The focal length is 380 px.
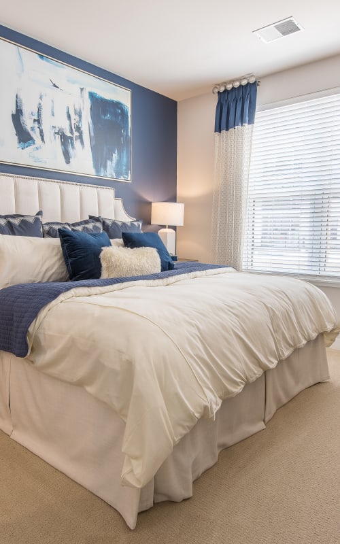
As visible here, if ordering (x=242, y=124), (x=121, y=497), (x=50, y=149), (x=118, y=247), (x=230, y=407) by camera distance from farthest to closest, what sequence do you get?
(x=242, y=124), (x=50, y=149), (x=118, y=247), (x=230, y=407), (x=121, y=497)

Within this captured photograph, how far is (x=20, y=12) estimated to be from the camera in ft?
9.43

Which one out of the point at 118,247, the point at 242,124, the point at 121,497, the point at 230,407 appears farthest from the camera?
the point at 242,124

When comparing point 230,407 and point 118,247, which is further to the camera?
point 118,247

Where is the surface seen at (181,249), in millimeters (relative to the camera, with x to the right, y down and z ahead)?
(158, -302, 5012)

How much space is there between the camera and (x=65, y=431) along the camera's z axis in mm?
1689

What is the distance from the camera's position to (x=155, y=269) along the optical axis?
2654mm

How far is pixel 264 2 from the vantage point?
9.01 ft

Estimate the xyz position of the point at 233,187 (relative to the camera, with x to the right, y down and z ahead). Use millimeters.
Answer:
(719, -958, 4273)

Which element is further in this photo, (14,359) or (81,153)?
(81,153)

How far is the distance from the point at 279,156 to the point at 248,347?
9.36 ft

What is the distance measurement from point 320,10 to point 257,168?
1.60m

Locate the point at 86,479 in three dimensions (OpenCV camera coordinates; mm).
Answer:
(-350, 872, 1586)

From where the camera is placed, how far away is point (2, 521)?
4.63ft

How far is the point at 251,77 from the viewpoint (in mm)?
4047

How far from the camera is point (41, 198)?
10.7 feet

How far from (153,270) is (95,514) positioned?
1.53m

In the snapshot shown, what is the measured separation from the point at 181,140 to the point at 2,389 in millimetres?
3774

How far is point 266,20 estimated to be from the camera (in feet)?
9.86

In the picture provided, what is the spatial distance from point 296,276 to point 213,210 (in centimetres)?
125

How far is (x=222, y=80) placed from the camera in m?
4.21

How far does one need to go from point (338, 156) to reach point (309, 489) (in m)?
3.04

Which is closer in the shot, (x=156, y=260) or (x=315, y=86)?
(x=156, y=260)
